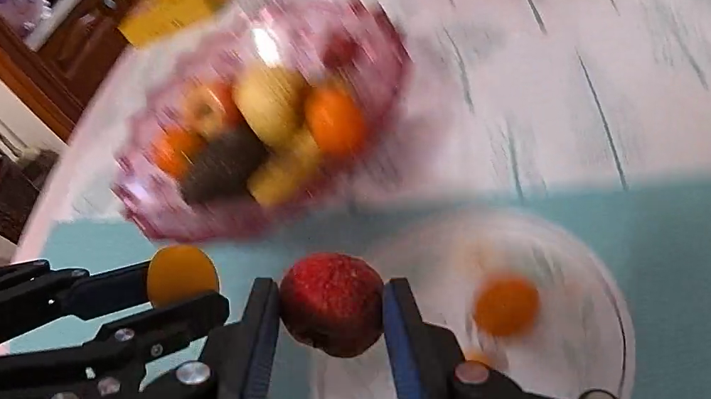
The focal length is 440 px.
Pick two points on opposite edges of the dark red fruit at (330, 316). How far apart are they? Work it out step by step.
Physical size: about 3.1 cm
Opposite edges: (329, 355), (332, 252)
Size in pixels = sqrt((332 - 329)^2 + (355 - 252)^2) = 103 px
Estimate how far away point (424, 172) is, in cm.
33.0
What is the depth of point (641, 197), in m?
0.247
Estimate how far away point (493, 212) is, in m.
0.288
